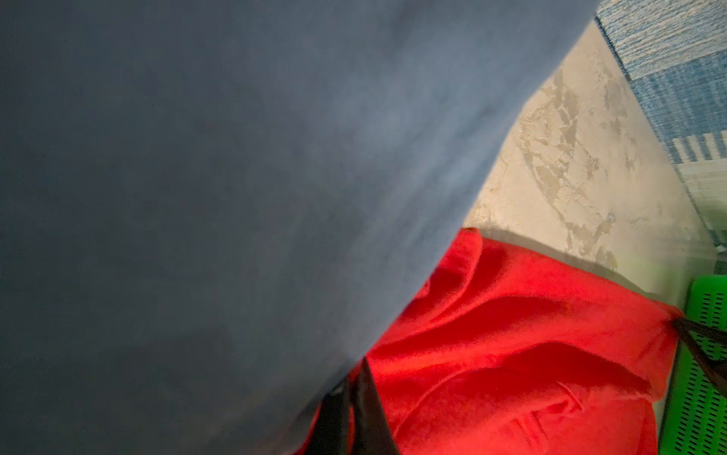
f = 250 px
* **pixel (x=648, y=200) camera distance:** 339 mm
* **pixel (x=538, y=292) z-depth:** 214 mm
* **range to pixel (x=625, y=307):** 261 mm
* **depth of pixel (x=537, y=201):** 222 mm
